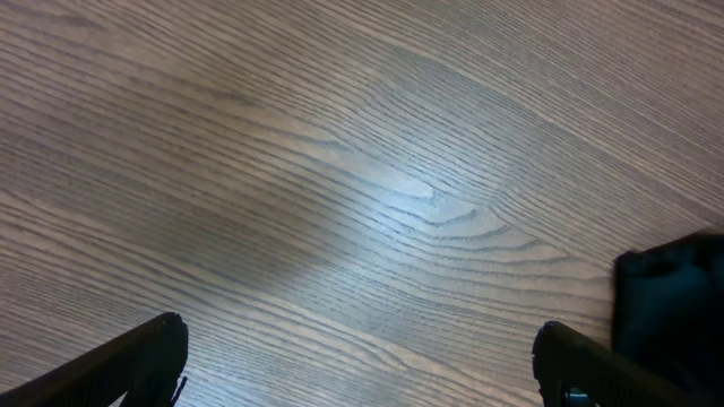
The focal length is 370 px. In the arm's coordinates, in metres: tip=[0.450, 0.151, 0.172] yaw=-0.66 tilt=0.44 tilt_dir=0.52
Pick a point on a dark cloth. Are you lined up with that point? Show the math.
Dark cloth: pixel (668, 331)
Going straight down, the gripper lands at: (320, 237)
Error right in the image ≈ 0.305 m
Error up in the image ≈ -0.088 m
Image right, in the arm's axes = (cos(yaw), sin(yaw)) = (cos(-0.66), sin(-0.66)) = (0.790, -0.613)
Image up, in the arm's axes = (-sin(yaw), cos(yaw)) = (0.613, 0.790)
Move = error right · image right + error up · image up = 0.305 · (0.790, -0.613) + (-0.088) · (0.613, 0.790) = (0.187, -0.256) m
Target = tip + move = (0.450, 0.151) + (0.187, -0.256) = (0.637, -0.105) m
Distance to move = √(0.187² + (-0.256)²) = 0.317 m
Lined up (within 0.02 m)? 0.317 ≥ 0.02, so no
